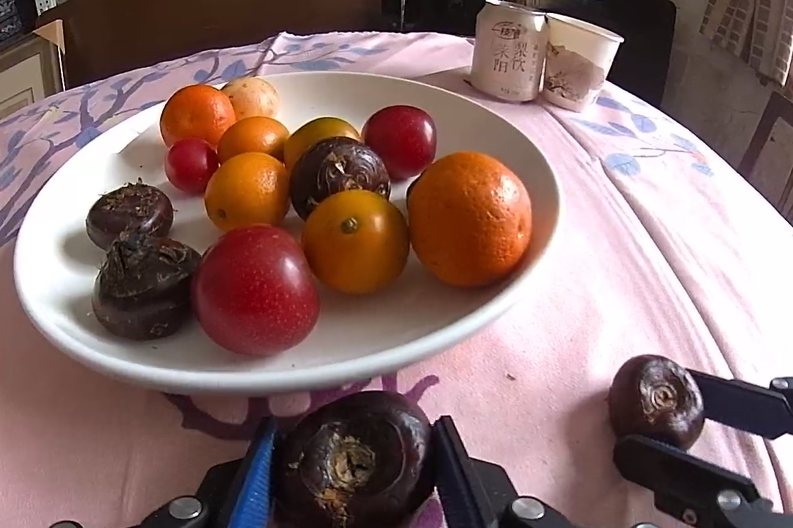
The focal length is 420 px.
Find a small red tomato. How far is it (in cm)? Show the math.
Location: (256, 297)
Endpoints: (226, 233), (279, 352)
Size in pixels = sqrt((279 - 226)**2 + (352 - 233)**2) = 130 px
Physical size ~ 3.8 cm
Distance = focal length * physical size / size in pixels = 420 * 3.8 / 130 = 12.3 cm
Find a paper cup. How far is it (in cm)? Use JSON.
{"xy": [583, 50], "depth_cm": 26.2}
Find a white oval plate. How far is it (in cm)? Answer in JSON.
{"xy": [362, 337], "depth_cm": 14.1}
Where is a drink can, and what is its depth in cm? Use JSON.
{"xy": [506, 66], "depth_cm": 29.0}
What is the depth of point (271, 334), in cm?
11.9
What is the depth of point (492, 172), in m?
0.124
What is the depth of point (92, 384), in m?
0.138
